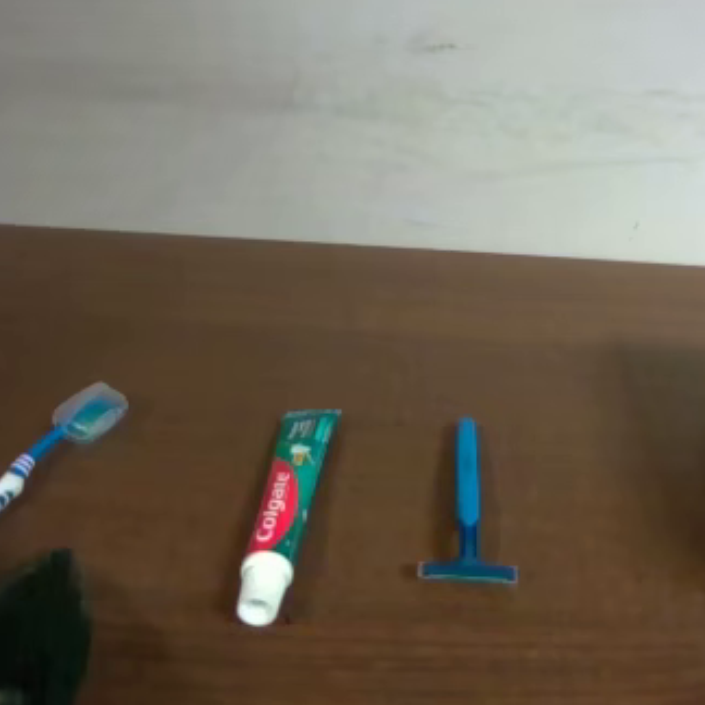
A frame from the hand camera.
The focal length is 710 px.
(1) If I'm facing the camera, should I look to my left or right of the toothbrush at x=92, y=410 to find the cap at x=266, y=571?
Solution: Left.
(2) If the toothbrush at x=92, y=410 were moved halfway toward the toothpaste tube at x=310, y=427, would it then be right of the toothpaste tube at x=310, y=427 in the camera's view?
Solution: No.
